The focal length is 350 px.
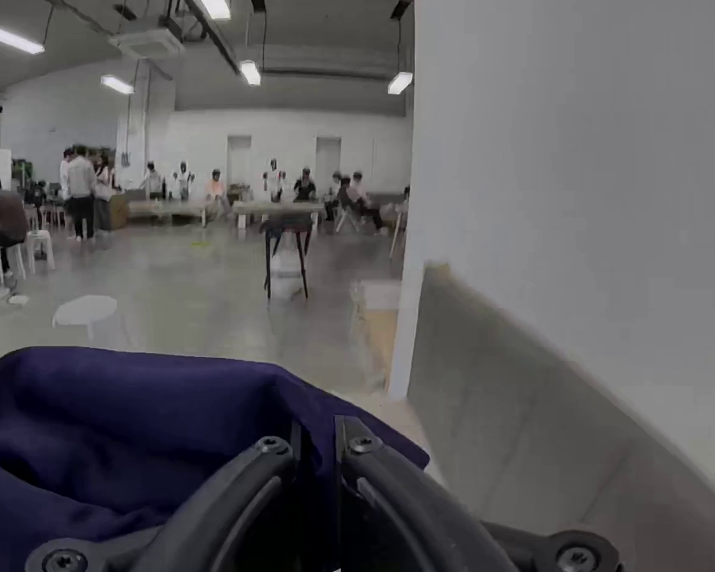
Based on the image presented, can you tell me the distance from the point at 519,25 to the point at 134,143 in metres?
7.765

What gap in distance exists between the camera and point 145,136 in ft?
19.481

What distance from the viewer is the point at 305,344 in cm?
227.4

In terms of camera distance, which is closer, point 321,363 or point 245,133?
point 321,363

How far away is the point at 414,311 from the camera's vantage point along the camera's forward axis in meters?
1.181

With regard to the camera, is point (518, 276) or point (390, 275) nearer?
point (518, 276)

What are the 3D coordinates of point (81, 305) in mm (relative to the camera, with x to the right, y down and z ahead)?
(-1314, 109, 1312)

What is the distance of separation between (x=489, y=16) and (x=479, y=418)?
2.684 feet

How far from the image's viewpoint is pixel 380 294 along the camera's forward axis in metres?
3.229

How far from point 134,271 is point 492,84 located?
397.9 centimetres

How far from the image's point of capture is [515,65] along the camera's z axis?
1.764 ft

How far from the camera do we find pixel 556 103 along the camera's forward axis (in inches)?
17.42

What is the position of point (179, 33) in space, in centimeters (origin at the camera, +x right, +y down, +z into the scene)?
(-268.7, -394.0, 395.4)

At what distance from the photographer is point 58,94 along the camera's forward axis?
201.90 inches

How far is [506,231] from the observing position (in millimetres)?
622

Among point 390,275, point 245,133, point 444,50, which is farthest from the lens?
point 245,133

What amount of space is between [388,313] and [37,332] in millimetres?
2763

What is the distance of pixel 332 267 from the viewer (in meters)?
4.208

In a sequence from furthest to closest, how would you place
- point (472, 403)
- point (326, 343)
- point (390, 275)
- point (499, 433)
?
point (390, 275) > point (326, 343) > point (472, 403) > point (499, 433)

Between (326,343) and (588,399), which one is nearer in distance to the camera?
(588,399)

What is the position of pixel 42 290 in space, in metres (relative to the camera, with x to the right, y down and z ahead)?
(-3.134, 0.087, 2.510)

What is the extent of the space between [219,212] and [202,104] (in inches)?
94.54

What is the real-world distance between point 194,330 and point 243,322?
374mm
